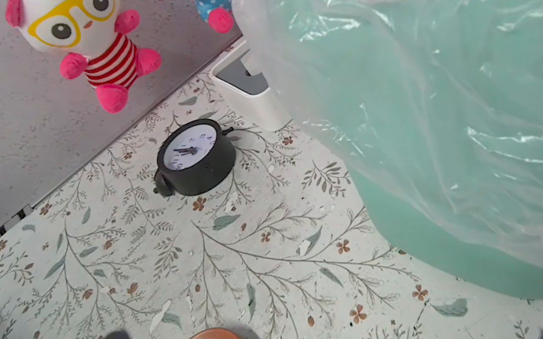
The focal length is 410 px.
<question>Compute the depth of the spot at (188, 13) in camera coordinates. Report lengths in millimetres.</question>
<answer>Approximately 758 millimetres.</answer>
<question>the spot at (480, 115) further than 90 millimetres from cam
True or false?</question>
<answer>true</answer>
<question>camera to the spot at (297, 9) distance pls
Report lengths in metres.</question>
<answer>It's 0.167 metres away.</answer>
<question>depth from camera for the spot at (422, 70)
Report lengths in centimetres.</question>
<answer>Its depth is about 15.1 centimetres.</answer>
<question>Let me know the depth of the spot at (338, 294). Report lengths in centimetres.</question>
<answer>It's about 37.0 centimetres away.</answer>
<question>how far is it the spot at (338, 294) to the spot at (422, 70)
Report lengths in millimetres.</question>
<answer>About 260 millimetres apart.</answer>
